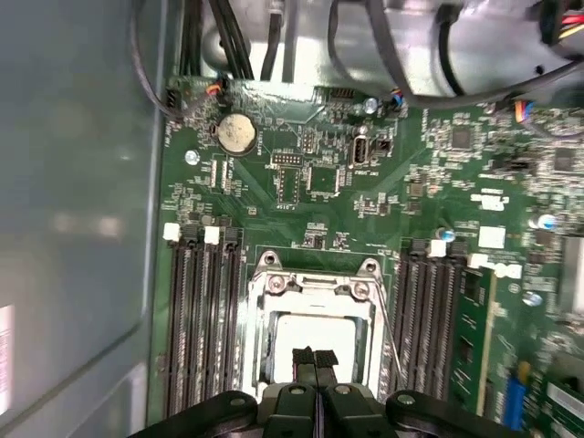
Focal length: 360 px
To pick up the round coin battery, how wide is it across?
a. 0.037 metres
b. 0.022 metres
Answer: b.
depth from camera for the cpu cover
a. 0.194 metres
b. 0.105 metres
Answer: a.
I'm wondering how far the round coin battery at column 234, row 134 is from the cpu cover at column 314, row 289.
a. 0.093 metres
b. 0.198 metres
c. 0.288 metres
d. 0.135 metres
Answer: a.
